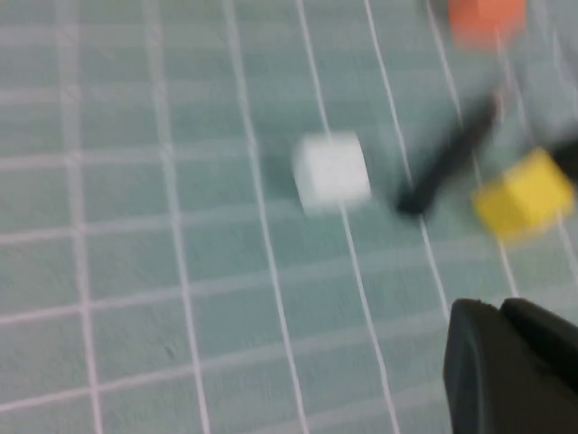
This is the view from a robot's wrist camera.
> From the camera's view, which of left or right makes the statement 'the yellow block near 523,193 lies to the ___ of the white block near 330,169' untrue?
left
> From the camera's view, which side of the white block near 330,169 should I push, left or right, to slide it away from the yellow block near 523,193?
right
